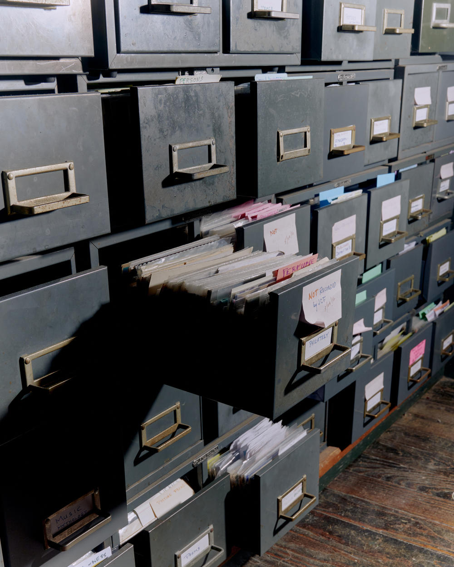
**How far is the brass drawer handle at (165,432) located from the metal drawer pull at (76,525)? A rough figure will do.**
About 0.2 m.

